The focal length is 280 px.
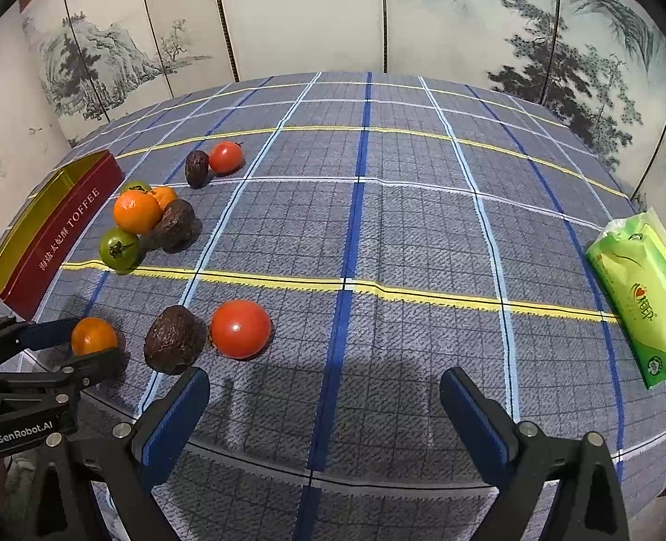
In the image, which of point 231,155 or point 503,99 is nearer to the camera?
point 231,155

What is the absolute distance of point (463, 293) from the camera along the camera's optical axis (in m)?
0.16

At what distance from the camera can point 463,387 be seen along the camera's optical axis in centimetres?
8.7

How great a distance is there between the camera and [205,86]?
2.795 feet

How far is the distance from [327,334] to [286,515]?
0.324 feet

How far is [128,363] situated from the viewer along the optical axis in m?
0.14

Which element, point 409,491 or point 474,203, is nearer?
point 409,491

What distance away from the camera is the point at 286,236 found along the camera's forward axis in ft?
0.65

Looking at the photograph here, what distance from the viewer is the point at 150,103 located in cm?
98.8

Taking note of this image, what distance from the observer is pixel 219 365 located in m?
0.14

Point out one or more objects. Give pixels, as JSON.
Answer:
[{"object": "green tissue pack", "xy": [642, 294]}]

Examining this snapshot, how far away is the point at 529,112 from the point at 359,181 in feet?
1.52

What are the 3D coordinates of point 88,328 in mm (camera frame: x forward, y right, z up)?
(126, -156, -34)

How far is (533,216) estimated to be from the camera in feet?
0.67

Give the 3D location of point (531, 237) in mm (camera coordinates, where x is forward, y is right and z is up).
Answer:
(188, 163, 29)

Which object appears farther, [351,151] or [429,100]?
[429,100]

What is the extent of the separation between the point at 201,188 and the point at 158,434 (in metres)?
0.24

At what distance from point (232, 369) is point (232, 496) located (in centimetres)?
7.1
